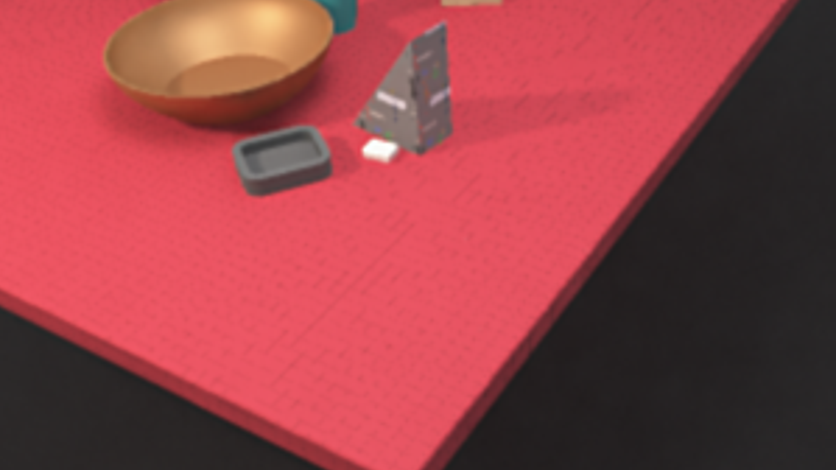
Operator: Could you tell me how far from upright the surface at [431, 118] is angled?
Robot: 0 deg
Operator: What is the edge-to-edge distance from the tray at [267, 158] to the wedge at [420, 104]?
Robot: 0.050 m
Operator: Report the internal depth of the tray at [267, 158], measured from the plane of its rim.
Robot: 0.013 m
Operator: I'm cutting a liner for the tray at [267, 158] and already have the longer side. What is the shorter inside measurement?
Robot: 0.059 m
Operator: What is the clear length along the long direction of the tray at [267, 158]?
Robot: 0.075 m
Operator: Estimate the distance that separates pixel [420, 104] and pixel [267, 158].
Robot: 0.170 m
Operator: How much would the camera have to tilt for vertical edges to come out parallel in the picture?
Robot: 39 deg
